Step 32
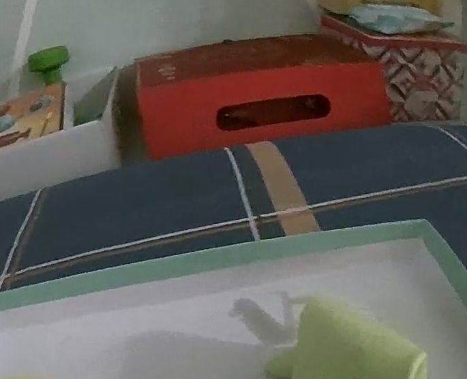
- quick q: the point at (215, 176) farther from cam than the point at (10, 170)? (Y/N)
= N
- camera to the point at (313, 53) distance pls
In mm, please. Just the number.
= 605
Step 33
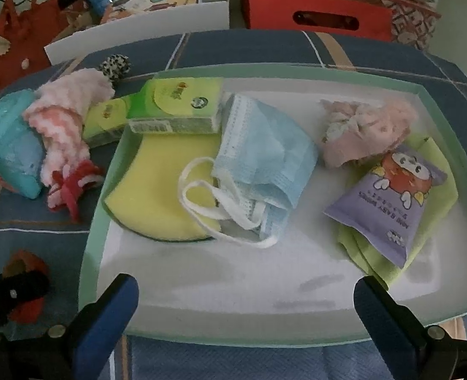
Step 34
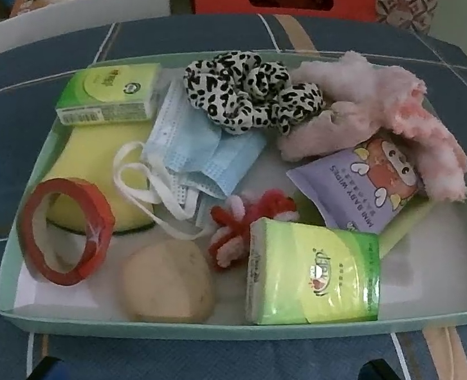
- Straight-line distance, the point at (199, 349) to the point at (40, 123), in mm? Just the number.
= 254
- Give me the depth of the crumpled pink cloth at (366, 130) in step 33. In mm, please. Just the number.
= 138
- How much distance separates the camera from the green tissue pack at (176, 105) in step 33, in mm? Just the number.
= 165
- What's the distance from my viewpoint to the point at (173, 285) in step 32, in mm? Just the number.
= 244
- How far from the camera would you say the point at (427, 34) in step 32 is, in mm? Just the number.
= 613
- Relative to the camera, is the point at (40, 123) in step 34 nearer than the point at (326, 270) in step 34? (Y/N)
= N
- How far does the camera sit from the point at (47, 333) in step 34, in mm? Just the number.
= 161
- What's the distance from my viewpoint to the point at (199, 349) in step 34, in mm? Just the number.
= 166
